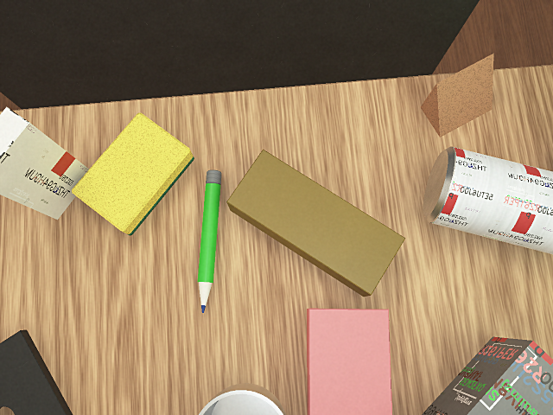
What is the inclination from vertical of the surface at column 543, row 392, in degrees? 90 deg
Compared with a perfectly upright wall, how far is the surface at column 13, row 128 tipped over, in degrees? 90 deg
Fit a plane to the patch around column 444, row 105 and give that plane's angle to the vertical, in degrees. 35 deg
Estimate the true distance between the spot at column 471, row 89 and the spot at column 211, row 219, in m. 0.26 m
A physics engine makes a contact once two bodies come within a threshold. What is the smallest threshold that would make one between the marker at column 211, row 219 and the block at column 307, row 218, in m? 0.01 m
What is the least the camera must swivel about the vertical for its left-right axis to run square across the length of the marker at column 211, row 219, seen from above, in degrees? 3 deg
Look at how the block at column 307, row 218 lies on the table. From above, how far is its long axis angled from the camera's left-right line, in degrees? 33 deg
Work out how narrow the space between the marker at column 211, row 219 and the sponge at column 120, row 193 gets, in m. 0.02 m
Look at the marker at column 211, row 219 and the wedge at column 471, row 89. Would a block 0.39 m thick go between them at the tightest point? no
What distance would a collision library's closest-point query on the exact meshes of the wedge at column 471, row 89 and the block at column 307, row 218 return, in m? 0.11 m
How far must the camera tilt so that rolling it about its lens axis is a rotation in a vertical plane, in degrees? 78 deg
